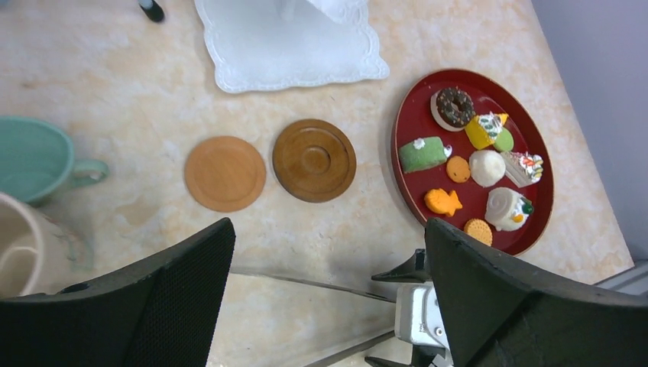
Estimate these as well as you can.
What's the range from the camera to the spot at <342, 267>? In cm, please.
40.6 cm.
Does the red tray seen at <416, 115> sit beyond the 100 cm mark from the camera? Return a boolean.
False
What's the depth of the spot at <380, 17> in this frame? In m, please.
0.534 m.
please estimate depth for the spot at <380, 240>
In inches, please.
17.1 in.
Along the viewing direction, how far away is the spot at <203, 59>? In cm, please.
41.1 cm.
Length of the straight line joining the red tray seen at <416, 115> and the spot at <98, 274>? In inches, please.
17.6 in.
